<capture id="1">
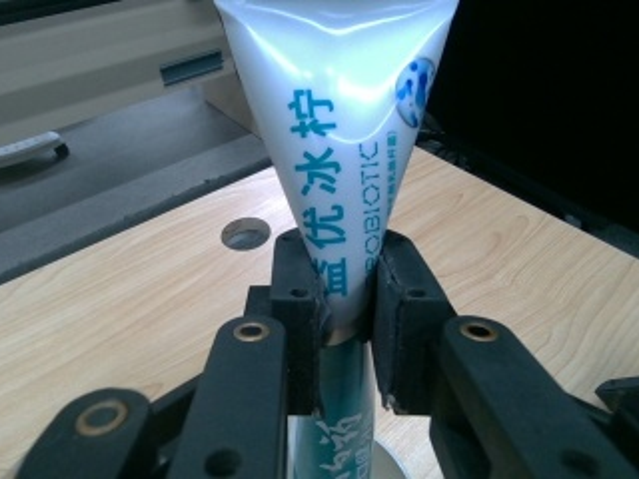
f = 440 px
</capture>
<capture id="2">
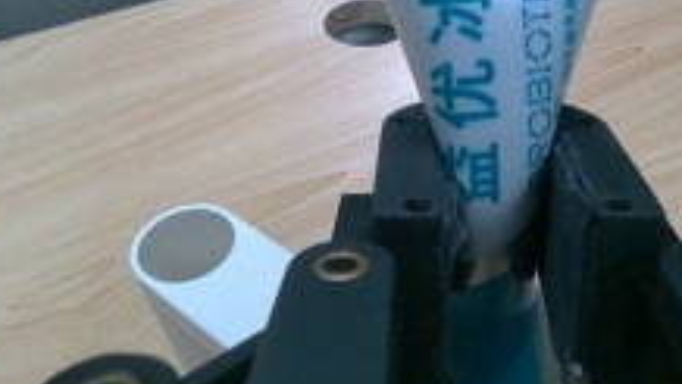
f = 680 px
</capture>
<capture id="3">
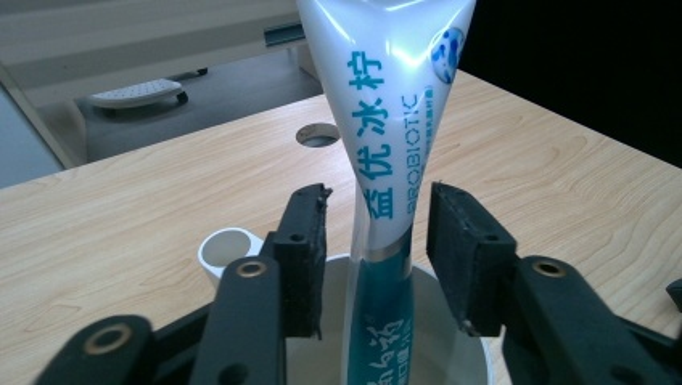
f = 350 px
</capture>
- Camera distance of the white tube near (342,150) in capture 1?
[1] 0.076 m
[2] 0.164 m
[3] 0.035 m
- 1
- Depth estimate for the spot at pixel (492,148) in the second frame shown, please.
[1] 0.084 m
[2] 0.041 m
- 1
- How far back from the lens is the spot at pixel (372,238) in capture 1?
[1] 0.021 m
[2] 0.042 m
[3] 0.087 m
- 3
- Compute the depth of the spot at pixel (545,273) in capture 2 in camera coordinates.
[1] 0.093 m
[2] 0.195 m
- 1
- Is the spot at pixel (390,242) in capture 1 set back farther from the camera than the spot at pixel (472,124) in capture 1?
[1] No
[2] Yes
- 1
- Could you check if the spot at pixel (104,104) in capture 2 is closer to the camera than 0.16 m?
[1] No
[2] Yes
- 1
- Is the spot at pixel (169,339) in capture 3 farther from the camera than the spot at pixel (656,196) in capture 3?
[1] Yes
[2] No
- 2
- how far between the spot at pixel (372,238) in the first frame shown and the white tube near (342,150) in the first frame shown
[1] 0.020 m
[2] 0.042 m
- 1
